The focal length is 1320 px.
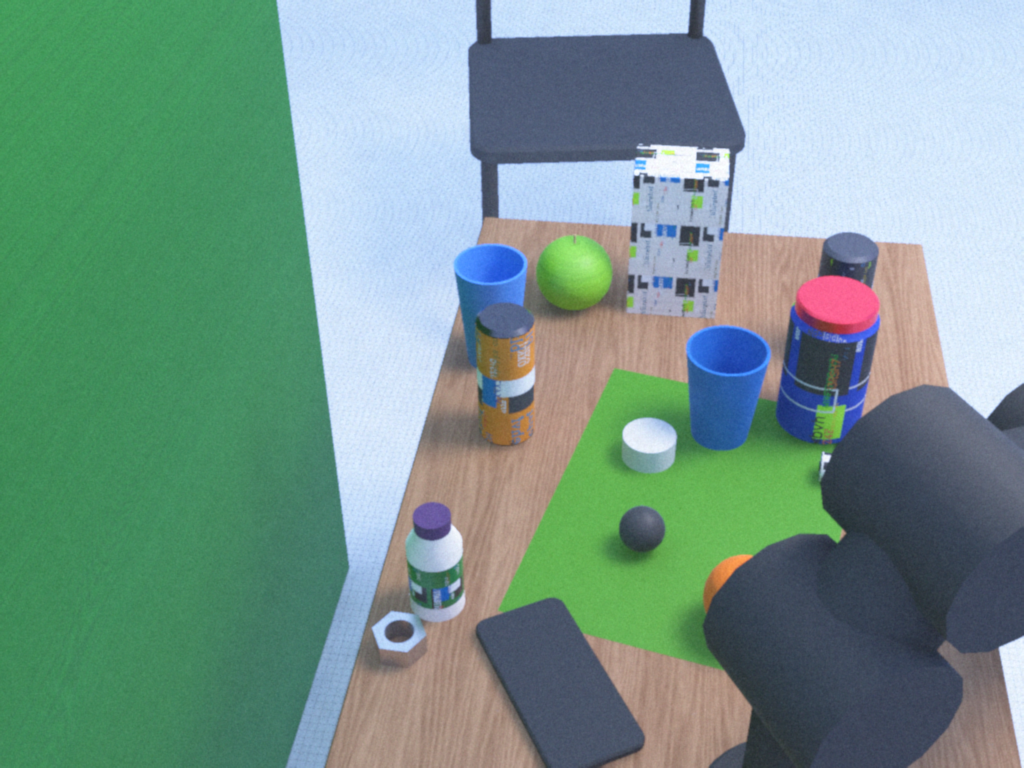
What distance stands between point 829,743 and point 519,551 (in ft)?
1.471

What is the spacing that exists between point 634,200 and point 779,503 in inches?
13.56

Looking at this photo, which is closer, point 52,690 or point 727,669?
point 727,669

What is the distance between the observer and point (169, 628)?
1.267 metres

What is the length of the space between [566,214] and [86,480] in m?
1.842

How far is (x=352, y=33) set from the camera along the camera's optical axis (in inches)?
138.44

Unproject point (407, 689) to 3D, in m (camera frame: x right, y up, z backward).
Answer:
(-0.081, -0.237, -1.028)

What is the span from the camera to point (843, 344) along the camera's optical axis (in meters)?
1.165

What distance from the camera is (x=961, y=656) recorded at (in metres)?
1.047

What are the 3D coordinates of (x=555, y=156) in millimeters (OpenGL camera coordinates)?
(68, 357, -2079)

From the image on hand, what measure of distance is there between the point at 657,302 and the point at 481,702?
0.536 meters

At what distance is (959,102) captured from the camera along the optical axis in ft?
10.384

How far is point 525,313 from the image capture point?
1.187m

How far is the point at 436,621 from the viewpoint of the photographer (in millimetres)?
1081

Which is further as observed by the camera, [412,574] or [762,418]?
[762,418]

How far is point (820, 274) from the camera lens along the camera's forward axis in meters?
1.285

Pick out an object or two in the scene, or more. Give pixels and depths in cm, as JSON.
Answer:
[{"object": "cup", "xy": [722, 393], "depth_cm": 118.7}, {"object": "can", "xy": [505, 373], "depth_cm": 119.0}]

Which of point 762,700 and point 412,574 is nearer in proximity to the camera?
point 762,700
